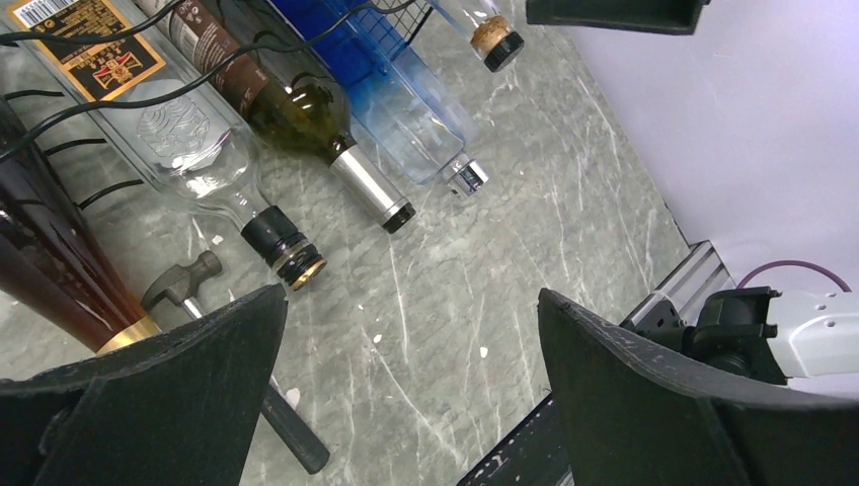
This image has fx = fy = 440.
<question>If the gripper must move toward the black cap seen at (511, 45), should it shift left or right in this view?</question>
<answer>right</answer>
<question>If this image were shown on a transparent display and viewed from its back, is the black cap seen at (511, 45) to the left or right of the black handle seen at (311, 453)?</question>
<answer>left</answer>
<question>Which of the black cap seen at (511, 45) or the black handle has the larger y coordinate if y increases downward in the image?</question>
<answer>the black handle</answer>
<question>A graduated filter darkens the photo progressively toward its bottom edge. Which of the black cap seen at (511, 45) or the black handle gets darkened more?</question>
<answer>the black handle</answer>
